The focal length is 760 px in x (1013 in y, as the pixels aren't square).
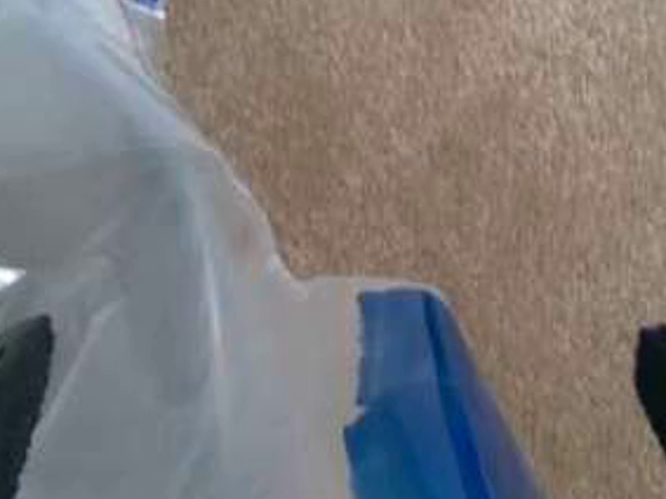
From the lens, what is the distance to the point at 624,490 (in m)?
0.39

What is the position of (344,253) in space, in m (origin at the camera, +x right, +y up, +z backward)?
(0.006, -0.003, -0.452)

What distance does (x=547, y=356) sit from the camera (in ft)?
1.37

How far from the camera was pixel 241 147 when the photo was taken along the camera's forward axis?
482 mm

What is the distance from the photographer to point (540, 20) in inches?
18.92

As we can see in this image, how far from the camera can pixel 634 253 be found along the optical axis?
1.410 ft

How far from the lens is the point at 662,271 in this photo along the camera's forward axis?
42.4cm

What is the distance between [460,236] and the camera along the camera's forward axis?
1.460ft

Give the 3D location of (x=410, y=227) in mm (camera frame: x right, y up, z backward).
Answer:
(44, 9, -451)

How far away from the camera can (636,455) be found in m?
0.40

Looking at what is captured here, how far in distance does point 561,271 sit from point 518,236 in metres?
0.03

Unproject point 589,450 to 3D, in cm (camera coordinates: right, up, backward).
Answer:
(13.3, -7.9, -40.1)

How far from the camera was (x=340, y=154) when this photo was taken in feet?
1.55
